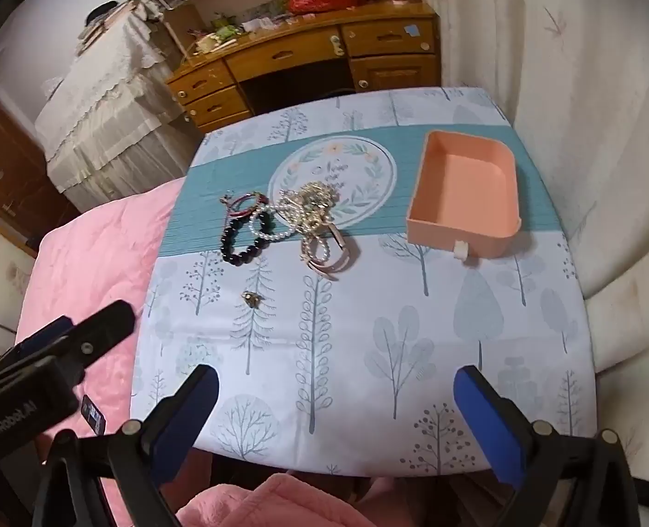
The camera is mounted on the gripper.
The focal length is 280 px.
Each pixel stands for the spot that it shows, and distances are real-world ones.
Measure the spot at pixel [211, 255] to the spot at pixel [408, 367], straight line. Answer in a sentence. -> Taking depth into account, the spot at pixel [211, 255] and the spot at pixel [408, 367] are 33.2 centimetres apart.
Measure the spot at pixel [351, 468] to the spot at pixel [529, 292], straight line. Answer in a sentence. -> Taking depth into account, the spot at pixel [351, 468] and the spot at pixel [529, 292] are 28.4 centimetres apart.
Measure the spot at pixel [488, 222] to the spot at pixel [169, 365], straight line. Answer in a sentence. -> Taking depth into account, the spot at pixel [488, 222] and the spot at pixel [169, 365] are 49.3 centimetres apart.
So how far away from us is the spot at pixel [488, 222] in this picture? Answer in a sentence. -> From the lens, the spot at pixel [488, 222] is about 32.2 centimetres away.
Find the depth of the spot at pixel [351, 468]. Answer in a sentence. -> The camera depth at the spot at pixel [351, 468] is 23.9 centimetres.
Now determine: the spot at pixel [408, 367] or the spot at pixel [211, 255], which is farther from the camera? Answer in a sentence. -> Comparing how far the spot at pixel [408, 367] and the spot at pixel [211, 255] are from the camera, the farther is the spot at pixel [211, 255].
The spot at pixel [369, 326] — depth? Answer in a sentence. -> The estimated depth of the spot at pixel [369, 326] from the camera is 30.8 centimetres.
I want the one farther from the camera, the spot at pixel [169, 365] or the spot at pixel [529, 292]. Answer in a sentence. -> Depth comparison of the spot at pixel [169, 365] and the spot at pixel [529, 292]: the farther is the spot at pixel [169, 365].
